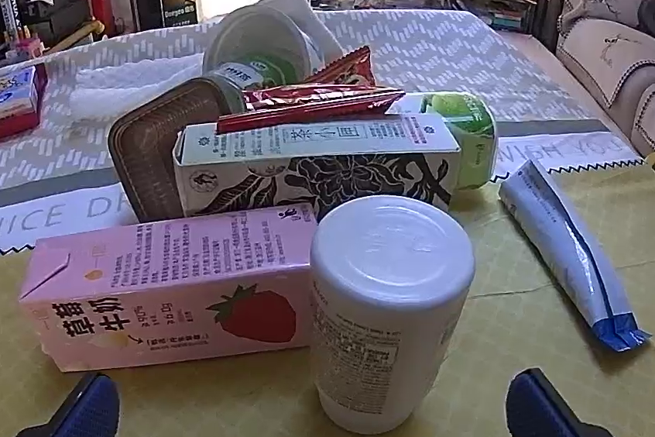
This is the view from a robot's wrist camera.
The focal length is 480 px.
> Jaw opening for the white plastic cup at [389, 262]?
41 mm
> Estimate how far from the lens the white plastic cup at [389, 262] is.
127 mm
